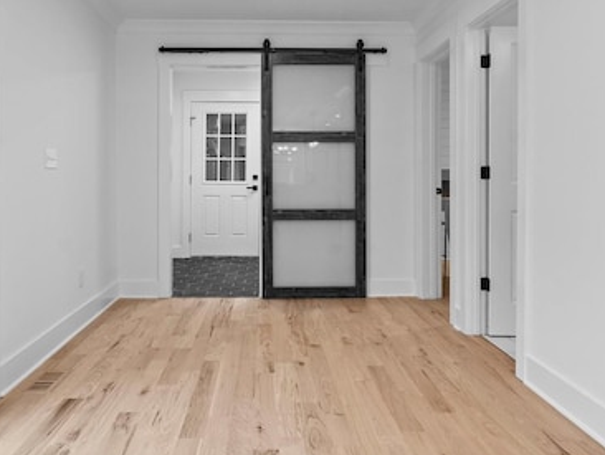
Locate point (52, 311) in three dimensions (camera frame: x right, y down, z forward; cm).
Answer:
(-151, 50, 341)

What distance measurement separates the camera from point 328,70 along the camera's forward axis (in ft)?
16.3

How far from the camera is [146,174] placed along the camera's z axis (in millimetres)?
4919

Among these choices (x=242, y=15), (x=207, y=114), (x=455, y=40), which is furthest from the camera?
(x=207, y=114)

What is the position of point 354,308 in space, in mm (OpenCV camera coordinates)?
(415, 647, 4742)

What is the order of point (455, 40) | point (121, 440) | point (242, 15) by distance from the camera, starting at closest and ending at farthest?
1. point (121, 440)
2. point (455, 40)
3. point (242, 15)

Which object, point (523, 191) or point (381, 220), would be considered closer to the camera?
point (523, 191)

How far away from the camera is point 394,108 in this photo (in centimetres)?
504

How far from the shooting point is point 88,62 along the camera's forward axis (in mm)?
4020

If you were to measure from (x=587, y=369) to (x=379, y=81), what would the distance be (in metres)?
3.18

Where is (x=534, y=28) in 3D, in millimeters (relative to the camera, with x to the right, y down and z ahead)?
(1153, -993, 2832)

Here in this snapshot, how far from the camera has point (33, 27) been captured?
9.94 feet

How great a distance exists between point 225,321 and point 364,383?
1.54m

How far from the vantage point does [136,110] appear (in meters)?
4.87

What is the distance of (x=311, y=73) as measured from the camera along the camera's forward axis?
4.97 metres

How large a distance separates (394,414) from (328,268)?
8.39ft

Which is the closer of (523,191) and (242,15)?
(523,191)

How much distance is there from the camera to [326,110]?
16.5 feet

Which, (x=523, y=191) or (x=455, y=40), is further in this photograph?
(x=455, y=40)

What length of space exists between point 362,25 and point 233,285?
2783 mm

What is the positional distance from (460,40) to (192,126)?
4.51 meters

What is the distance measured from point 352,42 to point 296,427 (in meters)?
3.56

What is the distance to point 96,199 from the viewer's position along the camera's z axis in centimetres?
427
